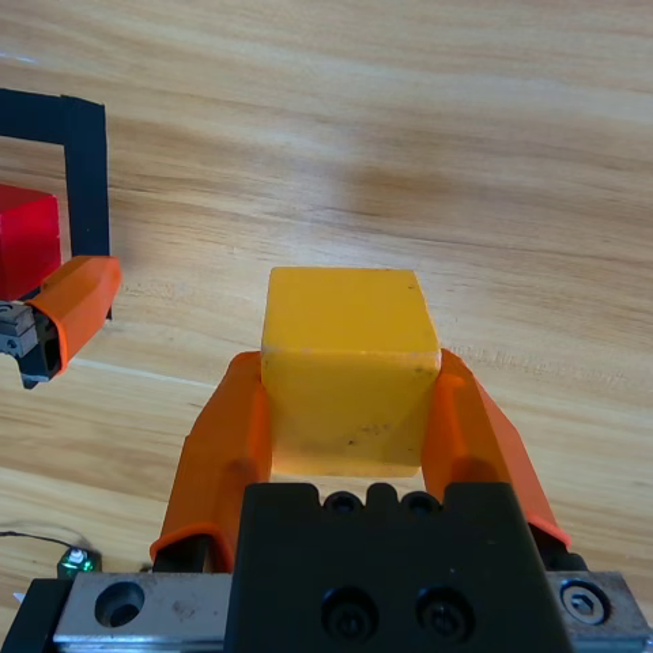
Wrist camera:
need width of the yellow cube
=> about 4 centimeters
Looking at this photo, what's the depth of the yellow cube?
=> about 12 centimeters
